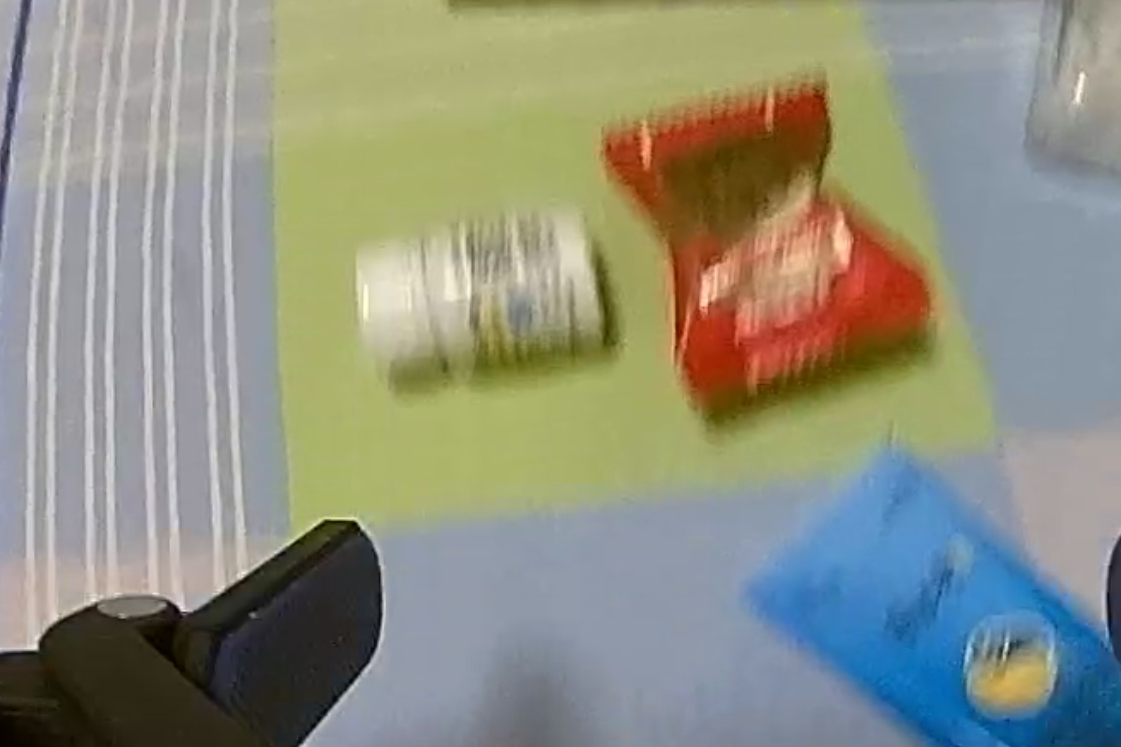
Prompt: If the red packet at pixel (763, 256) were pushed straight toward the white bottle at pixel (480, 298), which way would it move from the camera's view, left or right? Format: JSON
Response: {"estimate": "left"}

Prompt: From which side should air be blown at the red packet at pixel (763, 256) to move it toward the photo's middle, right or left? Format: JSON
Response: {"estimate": "right"}

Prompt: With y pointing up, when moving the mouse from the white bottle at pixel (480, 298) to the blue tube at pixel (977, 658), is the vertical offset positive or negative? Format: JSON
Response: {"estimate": "negative"}

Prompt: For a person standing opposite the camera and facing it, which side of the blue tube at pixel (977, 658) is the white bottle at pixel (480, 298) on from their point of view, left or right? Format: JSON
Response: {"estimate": "right"}

